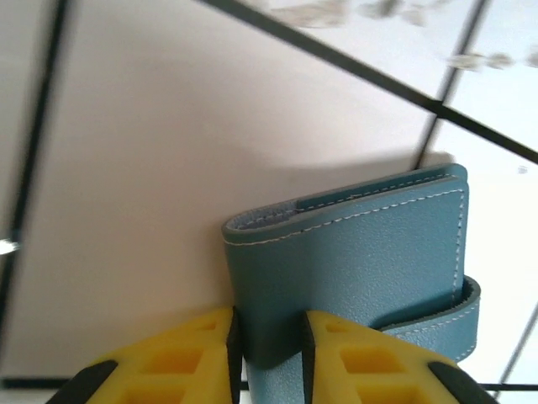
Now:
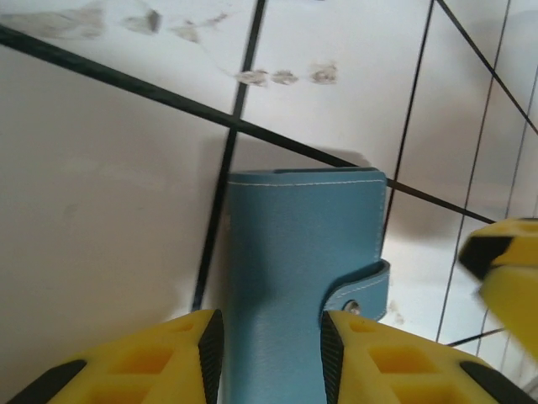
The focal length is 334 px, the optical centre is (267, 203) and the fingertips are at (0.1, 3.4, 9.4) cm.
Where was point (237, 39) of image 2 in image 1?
[458, 21]
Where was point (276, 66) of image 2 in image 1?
[492, 49]
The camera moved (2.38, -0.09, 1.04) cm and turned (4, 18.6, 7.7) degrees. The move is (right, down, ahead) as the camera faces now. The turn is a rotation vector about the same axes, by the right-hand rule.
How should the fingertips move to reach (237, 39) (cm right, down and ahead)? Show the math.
Same point in image 1: (458, 21)
Lens distortion: small
With the camera's turn undone = (458, 21) rotated by (-4, -18.6, -7.7) degrees = (309, 53)
Disparity in x = 309 - 237 = 72 px
Pixels from centre = 309 - 267 = 42 px
Depth = (focal length · move right - pixels from centre · move ahead) / disparity = (334 · 2.38 - 42 · 1.04) / 72 = (794.92 - 43.68) / 72 = 751.24 / 72 = 10.4 cm
Right of the camera = (x - centre x) · depth / focal length = (237 - 267) · 10.4 / 334 = -0.9 cm
Down from the camera = (y - centre y) · depth / focal length = (39 - 203) · 10.4 / 334 = -5.1 cm
Offset = (right, down, depth) - fingertips = (-0.9, -5.1, 10.4) - (0.1, 3.4, 9.4) = (-1.0, -8.5, 1.0) cm
Would the fingertips close on that exact spot? no
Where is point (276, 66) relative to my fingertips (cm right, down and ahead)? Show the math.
Same point in image 1: (492, 49)
Lens distortion: small
With the camera's turn undone = (492, 49) rotated by (-4, -18.6, -7.7) degrees = (339, 77)
Disparity in x = 339 - 276 = 63 px
Pixels from centre = 339 - 267 = 72 px
Depth = (focal length · move right - pixels from centre · move ahead) / disparity = (334 · 2.38 - 72 · 1.04) / 63 = (794.92 - 74.88) / 63 = 720.04 / 63 = 11.4 cm
Right of the camera = (x - centre x) · depth / focal length = (276 - 267) · 11.4 / 334 = 0.3 cm
Down from the camera = (y - centre y) · depth / focal length = (66 - 203) · 11.4 / 334 = -4.7 cm
Offset = (right, down, depth) - fingertips = (0.3, -4.7, 11.4) - (0.1, 3.4, 9.4) = (0.2, -8.1, 2.0) cm
Would the fingertips close on that exact spot? no
